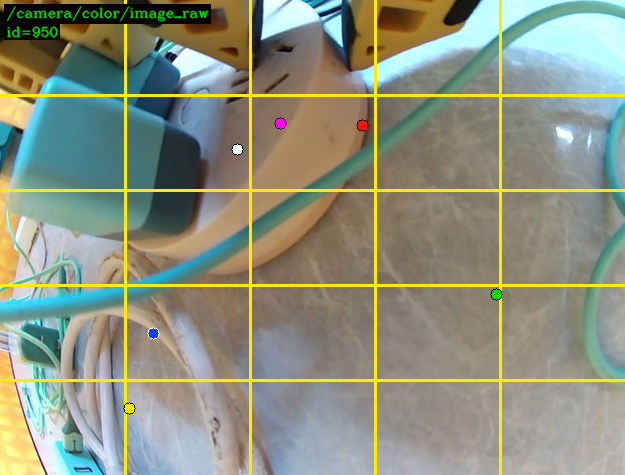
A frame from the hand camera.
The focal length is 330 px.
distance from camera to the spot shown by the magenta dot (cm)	7
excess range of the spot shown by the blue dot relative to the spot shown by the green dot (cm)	5
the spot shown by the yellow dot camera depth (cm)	11
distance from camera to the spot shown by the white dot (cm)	8
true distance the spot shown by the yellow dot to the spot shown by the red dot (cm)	14
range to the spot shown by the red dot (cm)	9
